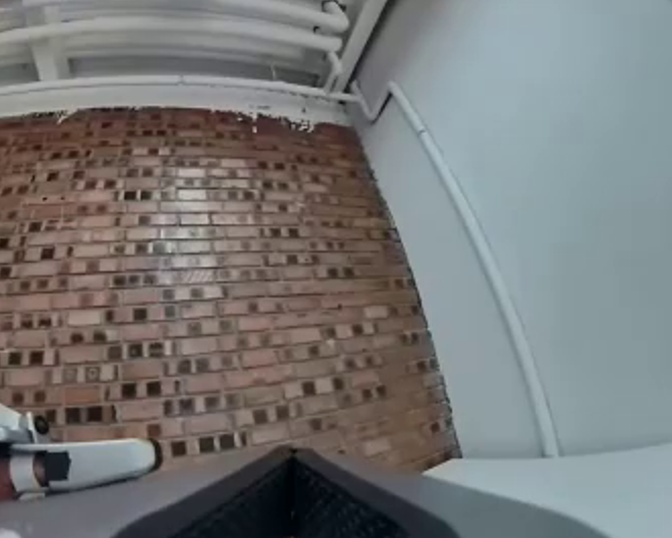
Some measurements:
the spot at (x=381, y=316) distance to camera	46.7 in
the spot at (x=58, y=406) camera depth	24.0 in
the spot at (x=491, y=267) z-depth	38.0 in
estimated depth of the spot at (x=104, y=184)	38.6 in
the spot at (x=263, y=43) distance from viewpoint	61.3 in
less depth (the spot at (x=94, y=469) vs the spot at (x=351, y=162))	The spot at (x=94, y=469)
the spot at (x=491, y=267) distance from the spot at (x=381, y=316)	17.3 in
